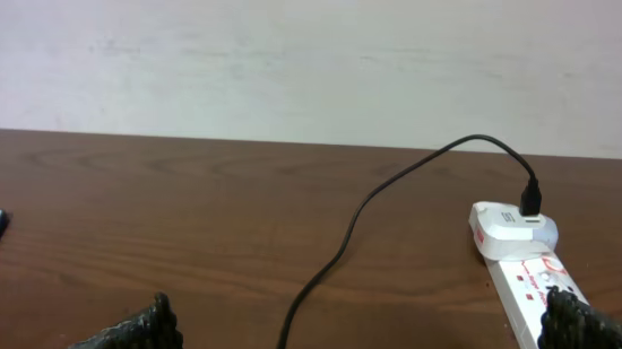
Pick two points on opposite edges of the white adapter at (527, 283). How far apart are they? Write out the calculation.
Physical span ≈ 6.5 cm
Edges: (499, 295), (564, 268)
Span in the image = √((564 − 499)² + (295 − 268)²) = 70 px
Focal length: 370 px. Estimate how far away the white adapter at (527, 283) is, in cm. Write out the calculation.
Distance = focal length × physical span / span in the image = 370 × 6.5 / 70 = 34.4 cm
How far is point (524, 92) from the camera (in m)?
0.565
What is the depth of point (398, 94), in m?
0.574
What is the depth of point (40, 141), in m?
0.618
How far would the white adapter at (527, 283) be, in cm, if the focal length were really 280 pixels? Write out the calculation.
Distance = focal length × physical span / span in the image = 280 × 6.5 / 70 = 26.0 cm
